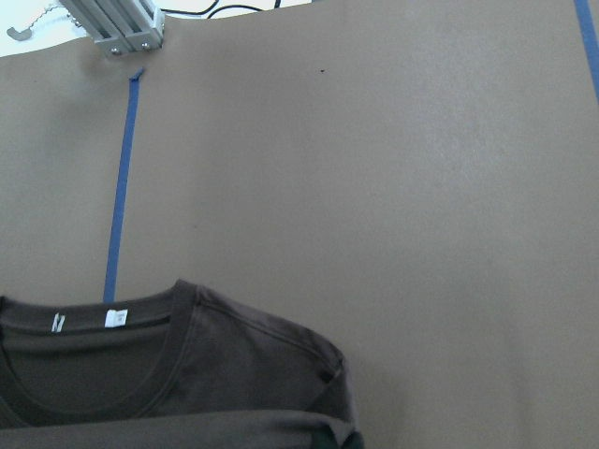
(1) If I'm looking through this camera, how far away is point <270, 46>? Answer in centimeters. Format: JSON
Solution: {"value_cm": 40.6}
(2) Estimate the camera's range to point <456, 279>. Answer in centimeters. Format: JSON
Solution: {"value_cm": 30.9}
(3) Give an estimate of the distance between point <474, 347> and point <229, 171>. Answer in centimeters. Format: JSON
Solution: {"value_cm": 23.4}
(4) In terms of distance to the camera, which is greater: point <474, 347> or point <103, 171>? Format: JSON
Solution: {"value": "point <103, 171>"}
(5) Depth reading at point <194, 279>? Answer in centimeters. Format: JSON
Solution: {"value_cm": 34.8}
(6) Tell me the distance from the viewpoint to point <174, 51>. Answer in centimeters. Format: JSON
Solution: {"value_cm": 42.5}
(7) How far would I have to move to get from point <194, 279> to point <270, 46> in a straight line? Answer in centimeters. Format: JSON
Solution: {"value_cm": 22.6}
